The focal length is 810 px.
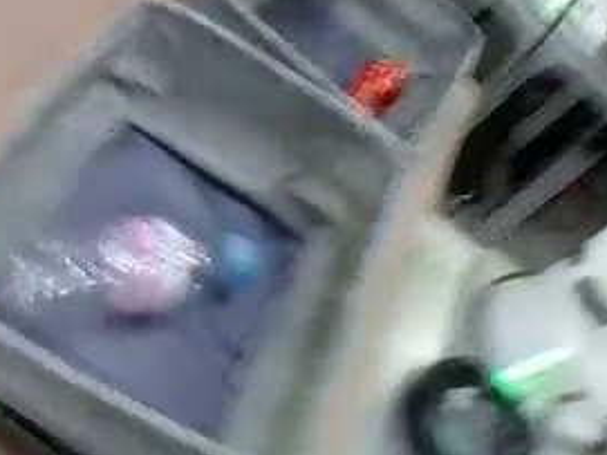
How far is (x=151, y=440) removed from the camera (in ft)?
1.193

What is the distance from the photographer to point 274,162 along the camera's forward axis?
0.603 meters

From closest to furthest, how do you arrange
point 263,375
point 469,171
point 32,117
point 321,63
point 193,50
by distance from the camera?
point 32,117, point 263,375, point 193,50, point 321,63, point 469,171

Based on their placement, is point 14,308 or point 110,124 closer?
point 14,308

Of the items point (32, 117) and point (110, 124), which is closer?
point (32, 117)

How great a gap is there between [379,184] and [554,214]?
206.6 centimetres

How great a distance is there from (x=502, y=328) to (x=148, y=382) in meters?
0.494

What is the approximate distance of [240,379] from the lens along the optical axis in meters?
0.510

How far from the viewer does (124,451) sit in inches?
14.80

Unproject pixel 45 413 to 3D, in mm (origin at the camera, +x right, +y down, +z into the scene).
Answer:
(-126, 86, 373)

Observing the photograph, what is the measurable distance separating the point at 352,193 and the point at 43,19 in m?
0.279

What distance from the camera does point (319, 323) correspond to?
510mm

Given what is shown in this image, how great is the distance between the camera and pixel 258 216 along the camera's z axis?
2.000 ft

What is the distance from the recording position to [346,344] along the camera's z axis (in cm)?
44.2

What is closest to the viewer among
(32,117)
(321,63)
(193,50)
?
(32,117)

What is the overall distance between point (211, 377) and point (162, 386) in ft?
0.117

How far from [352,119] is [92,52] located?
184mm

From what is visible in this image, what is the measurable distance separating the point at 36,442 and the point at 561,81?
2.006 metres

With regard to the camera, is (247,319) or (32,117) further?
(247,319)

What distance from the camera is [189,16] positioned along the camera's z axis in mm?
550

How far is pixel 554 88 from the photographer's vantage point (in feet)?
7.161

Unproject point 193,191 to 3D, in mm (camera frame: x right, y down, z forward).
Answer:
(-79, -27, 586)

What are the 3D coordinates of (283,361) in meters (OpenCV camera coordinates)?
(-0.013, 0.083, 0.503)
